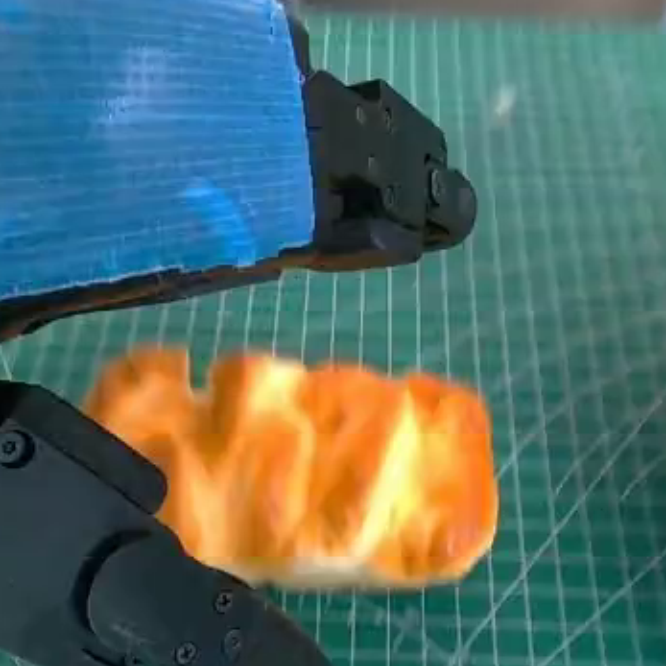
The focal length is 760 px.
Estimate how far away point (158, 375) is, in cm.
19.5
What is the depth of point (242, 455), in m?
0.181
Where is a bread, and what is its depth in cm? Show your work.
Pixel: (327, 476)
Opposite edges: (282, 584), (298, 364)
Apparent span = sqrt((298 - 282)^2 + (584 - 364)^2) = 221 px
Actual span: about 5.6 cm
Depth = focal length * actual span / apparent span = 760 * 5.6 / 221 = 19.3 cm
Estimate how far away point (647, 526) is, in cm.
21.8
